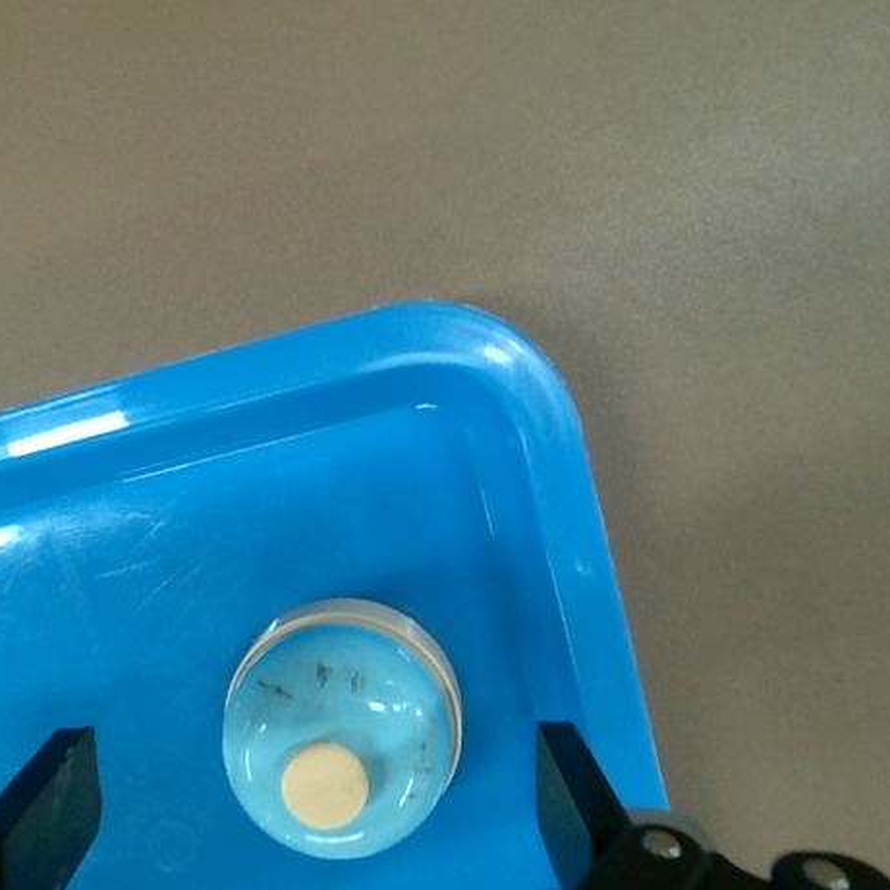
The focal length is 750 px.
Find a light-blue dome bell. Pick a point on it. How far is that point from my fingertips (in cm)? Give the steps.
Where the fingertips would meet: at (316, 738), depth ≈ 16.4 cm
Light-blue dome bell: at (342, 724), depth ≈ 17.2 cm
Forward = object depth − fingertip depth = 17.2 − 16.4 = 0.8 cm
Right of the fingertips ≈ 0.6 cm
Down from the fingertips ≈ 0.0 cm
Total distance = √(forward² + right² + down²) = √(0.8² + 0.6² + 0.0²) = 1.0 cm
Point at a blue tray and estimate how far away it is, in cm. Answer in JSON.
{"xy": [130, 539], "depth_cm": 21.3}
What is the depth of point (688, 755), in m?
0.20
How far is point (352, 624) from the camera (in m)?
0.19
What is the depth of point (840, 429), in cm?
19.3
